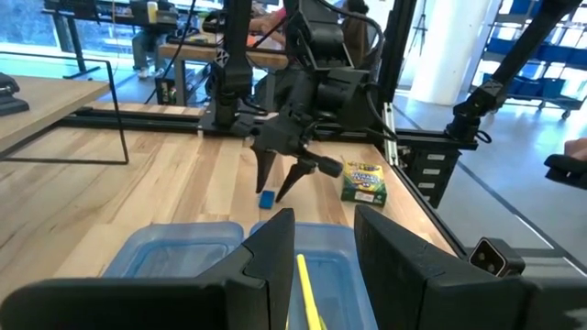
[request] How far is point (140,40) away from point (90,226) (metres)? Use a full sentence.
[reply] The straight-line distance between point (140,40) and point (90,226) is 3.757 metres.
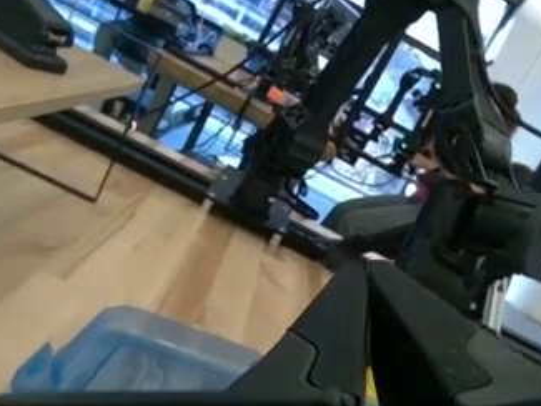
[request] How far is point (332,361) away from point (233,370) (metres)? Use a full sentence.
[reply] The straight-line distance between point (332,361) and point (233,370) is 0.371 metres.
